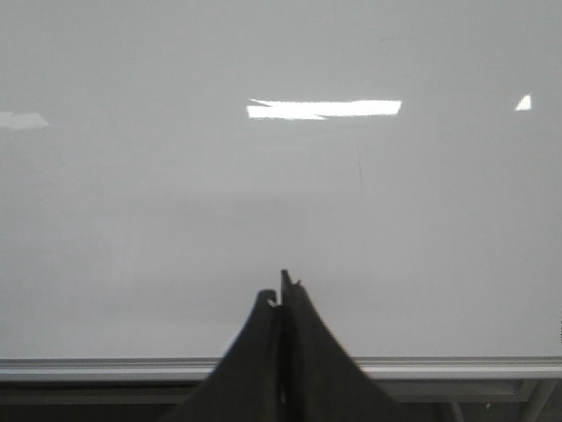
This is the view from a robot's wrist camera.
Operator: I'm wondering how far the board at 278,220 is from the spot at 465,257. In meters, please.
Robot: ~0.149 meters.
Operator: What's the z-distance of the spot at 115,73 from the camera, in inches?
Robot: ~13.2 inches.
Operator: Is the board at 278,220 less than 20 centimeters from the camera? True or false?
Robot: False.
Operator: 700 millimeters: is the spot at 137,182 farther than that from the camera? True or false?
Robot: False.
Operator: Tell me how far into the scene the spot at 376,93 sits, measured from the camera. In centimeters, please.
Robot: ~33.6 centimeters.
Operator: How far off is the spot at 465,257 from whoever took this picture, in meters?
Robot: ~0.354 meters.
